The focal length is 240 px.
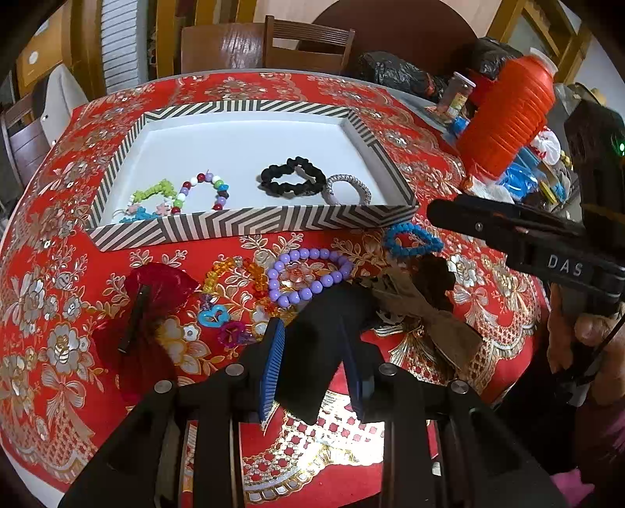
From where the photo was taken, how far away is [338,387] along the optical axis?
162 mm

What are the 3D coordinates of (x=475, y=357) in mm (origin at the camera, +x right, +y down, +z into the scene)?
(170, 100, 196)

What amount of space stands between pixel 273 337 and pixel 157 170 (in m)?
0.256

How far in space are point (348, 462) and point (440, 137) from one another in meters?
0.595

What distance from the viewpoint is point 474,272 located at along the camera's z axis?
0.258m

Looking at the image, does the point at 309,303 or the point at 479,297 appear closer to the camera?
the point at 309,303

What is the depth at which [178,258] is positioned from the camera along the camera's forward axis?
18.6 centimetres

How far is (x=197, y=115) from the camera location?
277 mm

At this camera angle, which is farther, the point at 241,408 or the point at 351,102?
the point at 351,102

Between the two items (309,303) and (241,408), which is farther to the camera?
(309,303)

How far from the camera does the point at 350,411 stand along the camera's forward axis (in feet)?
0.505

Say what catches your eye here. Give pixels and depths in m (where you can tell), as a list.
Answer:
- purple bead bracelet [309,274]
- black scrunchie [293,182]
- red hair bow [152,289]: 0.153 m
- silver bangle [348,190]
- brown bow [422,309]: 0.177 m
- orange ribbed container [508,113]

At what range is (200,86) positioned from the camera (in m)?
0.382

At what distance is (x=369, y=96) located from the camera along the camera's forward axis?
51.0cm

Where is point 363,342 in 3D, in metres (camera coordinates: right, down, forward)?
(0.021, 0.033, 0.095)

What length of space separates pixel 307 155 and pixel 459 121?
0.569 metres

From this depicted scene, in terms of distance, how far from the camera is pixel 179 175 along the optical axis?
0.755ft

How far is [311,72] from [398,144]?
40.6cm
